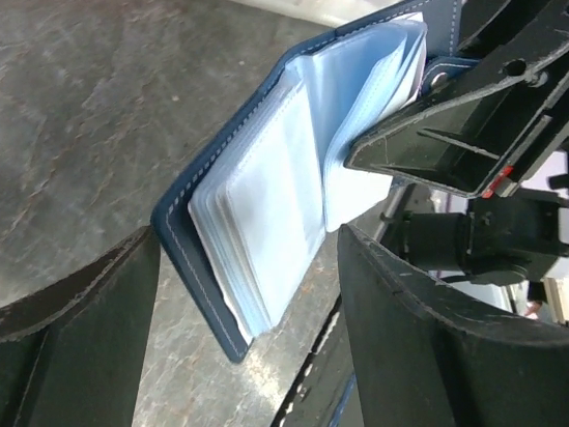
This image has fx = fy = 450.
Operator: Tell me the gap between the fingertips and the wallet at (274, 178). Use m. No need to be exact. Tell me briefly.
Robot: 0.02 metres away.
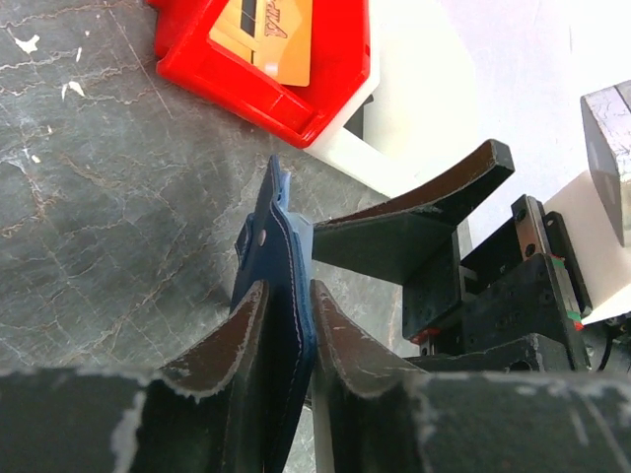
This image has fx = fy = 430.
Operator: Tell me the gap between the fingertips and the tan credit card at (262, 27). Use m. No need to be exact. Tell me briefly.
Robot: 0.21 metres away.
